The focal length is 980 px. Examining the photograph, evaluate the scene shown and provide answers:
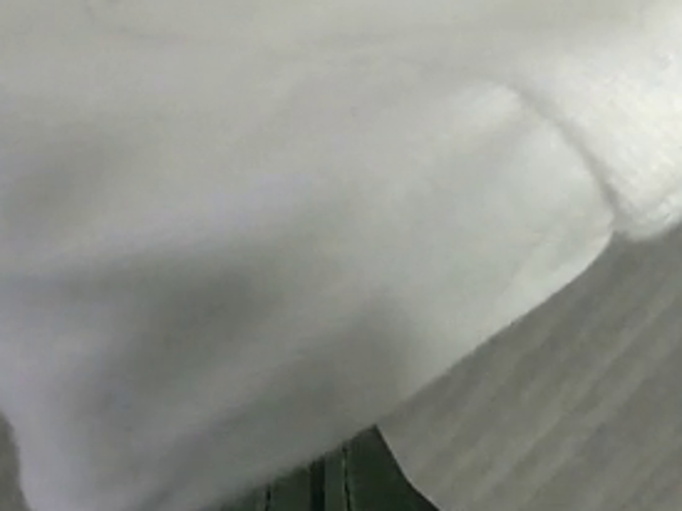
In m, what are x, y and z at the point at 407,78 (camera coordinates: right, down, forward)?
(0.008, -0.021, 0.118)

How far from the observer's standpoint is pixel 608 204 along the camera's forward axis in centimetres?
12.7

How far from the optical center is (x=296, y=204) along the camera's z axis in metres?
0.119

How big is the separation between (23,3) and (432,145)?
0.051 metres

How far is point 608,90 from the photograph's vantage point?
0.390 feet

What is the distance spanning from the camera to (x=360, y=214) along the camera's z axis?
12.0 centimetres

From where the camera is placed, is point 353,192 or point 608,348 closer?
point 353,192

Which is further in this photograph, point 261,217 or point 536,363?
point 536,363

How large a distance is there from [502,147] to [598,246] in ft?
0.080

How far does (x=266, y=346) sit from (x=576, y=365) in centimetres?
5.4

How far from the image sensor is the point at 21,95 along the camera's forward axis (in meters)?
0.116

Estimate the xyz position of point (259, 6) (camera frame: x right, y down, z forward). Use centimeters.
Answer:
(-1.0, -3.0, 11.9)

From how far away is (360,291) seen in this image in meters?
0.123

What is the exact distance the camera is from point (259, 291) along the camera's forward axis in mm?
121

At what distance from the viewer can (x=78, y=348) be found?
12.1cm

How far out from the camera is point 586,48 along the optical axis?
0.118 meters

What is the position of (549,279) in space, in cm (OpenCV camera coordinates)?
(2.8, 0.3, 13.2)

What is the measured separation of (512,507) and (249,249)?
2.83 inches

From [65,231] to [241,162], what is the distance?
0.023 metres

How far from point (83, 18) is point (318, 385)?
0.176 feet

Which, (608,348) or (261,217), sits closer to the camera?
(261,217)
